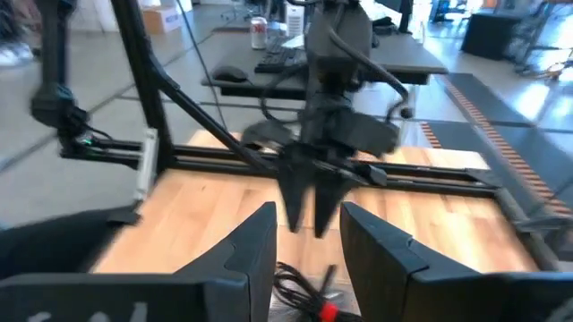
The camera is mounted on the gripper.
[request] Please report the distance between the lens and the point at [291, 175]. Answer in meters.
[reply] 0.305
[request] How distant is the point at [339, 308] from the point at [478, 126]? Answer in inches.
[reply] 108.0
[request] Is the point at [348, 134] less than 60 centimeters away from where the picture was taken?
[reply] yep
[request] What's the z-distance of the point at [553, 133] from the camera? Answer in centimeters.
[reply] 247.1
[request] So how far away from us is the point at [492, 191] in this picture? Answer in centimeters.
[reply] 59.9
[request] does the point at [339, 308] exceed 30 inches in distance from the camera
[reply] nope
